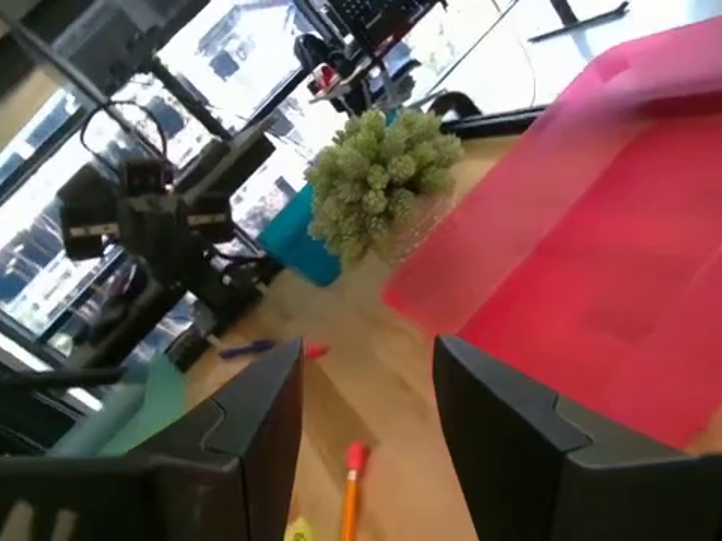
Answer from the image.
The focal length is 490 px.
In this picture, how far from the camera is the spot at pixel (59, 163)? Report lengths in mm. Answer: 2764 mm
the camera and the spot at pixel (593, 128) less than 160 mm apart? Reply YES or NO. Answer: NO
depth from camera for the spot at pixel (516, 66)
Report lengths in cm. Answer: 330.4 cm
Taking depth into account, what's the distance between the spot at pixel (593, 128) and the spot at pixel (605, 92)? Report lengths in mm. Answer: 27 mm
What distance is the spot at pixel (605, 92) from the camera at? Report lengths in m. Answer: 0.382 m
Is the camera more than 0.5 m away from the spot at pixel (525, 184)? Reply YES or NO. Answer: NO
